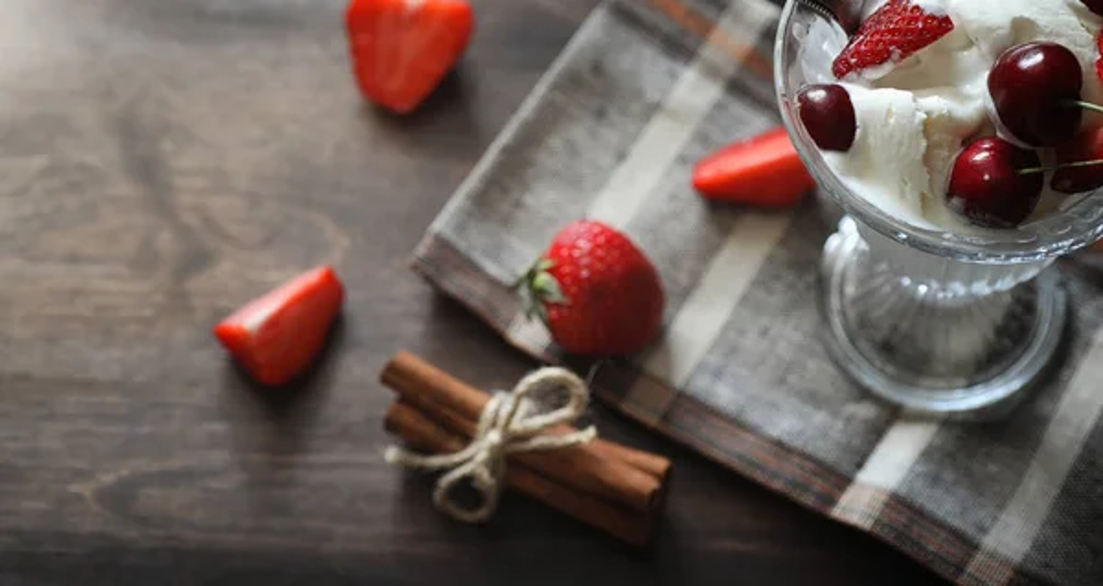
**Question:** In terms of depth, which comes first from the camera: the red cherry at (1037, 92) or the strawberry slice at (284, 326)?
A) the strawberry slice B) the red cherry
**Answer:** B)

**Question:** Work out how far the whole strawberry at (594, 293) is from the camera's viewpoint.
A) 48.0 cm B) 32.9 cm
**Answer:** A)

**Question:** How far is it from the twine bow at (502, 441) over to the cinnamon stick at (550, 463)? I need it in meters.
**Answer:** 0.014 m

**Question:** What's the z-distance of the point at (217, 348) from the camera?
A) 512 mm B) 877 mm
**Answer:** A)

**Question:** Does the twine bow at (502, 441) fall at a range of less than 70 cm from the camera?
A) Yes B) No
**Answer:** A)

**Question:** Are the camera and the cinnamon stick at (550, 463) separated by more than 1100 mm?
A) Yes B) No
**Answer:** B)

